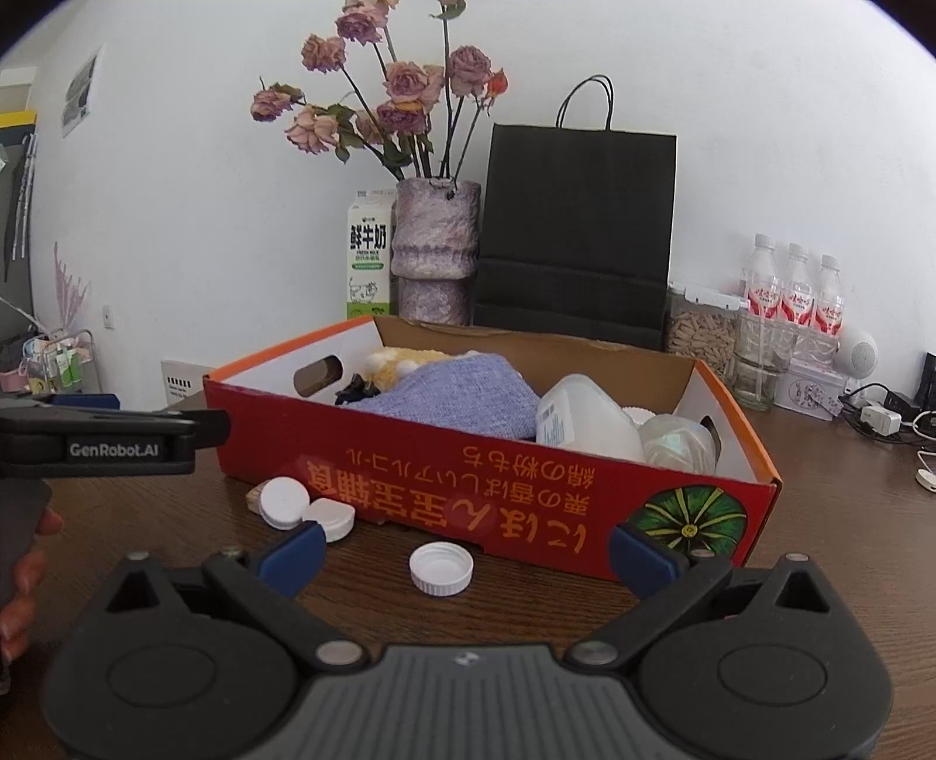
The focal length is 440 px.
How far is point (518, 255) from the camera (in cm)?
54.7
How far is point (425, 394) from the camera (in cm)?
28.7
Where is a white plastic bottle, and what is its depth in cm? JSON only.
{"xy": [797, 301], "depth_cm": 48.5}
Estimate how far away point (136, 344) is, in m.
1.077
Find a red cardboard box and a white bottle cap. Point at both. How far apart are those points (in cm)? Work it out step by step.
Red cardboard box: at (527, 502), depth ≈ 19.5 cm
White bottle cap: at (440, 566), depth ≈ 19.9 cm
Difference in the image plane ≈ 5.2 cm
Depth difference = 19.9 − 19.5 = 0.4 cm
Total distance = √(difference in the image plane² + depth difference²) = √(5.2² + 0.4²) = 5.2 cm
